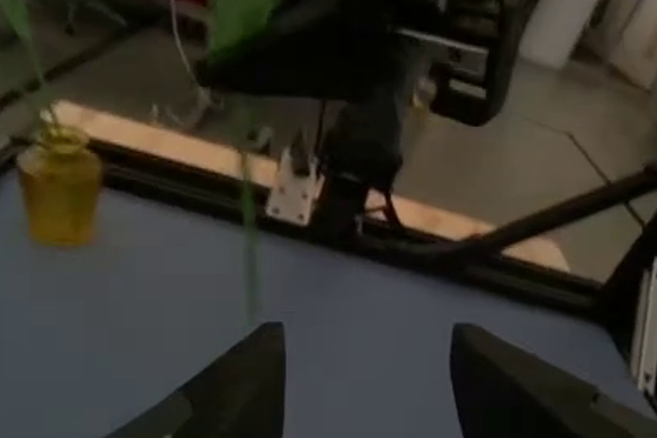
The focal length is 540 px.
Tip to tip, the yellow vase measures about 11 cm.
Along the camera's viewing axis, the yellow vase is 48 cm out.
